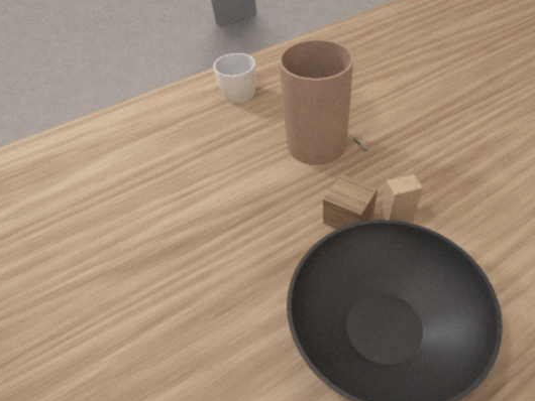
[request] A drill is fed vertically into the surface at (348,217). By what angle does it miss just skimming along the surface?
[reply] roughly 0°
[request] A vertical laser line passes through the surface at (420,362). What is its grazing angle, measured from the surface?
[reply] roughly 57°
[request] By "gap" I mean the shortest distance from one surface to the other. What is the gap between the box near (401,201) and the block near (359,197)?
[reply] roughly 0.011 m
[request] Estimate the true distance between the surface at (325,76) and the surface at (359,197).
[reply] roughly 0.161 m
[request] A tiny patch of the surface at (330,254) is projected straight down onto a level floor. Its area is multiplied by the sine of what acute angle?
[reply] roughly 37°
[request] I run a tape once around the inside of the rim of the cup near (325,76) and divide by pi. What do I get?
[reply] roughly 0.070 m
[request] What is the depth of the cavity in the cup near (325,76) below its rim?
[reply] roughly 0.109 m
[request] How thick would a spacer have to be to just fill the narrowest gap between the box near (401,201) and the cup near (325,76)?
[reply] roughly 0.104 m
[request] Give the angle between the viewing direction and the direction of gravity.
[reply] roughly 42°
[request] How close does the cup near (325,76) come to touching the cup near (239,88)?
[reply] roughly 0.086 m
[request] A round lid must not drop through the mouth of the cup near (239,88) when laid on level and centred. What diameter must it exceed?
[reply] roughly 0.051 m
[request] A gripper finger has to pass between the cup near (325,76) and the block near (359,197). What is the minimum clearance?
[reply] roughly 0.055 m
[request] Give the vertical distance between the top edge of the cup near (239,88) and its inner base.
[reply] roughly 0.043 m
